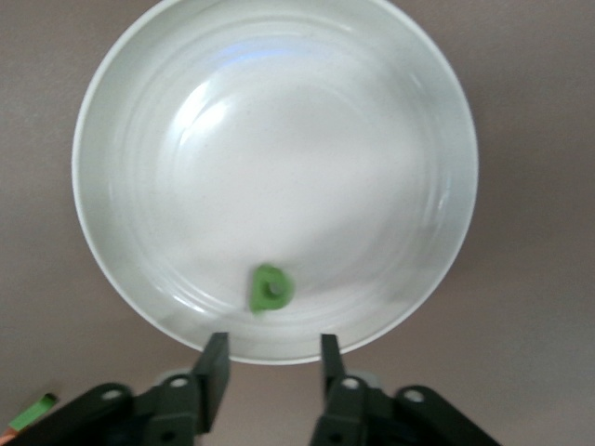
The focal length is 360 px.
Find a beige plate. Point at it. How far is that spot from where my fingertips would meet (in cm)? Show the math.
Where the fingertips would meet: at (276, 355), depth ≈ 16.4 cm
Beige plate: at (140, 85), depth ≈ 16.8 cm
Forward = object depth - fingertip depth = 16.8 - 16.4 = 0.4 cm
Right of the fingertips ≈ -6.4 cm
Down from the fingertips ≈ -12.5 cm
Straight-line distance = √(forward² + right² + down²) = √(0.4² + (-6.4)² + (-12.5)²) = 14.0 cm
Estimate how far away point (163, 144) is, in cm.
18.5
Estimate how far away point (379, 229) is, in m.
0.210
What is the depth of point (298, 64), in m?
0.176
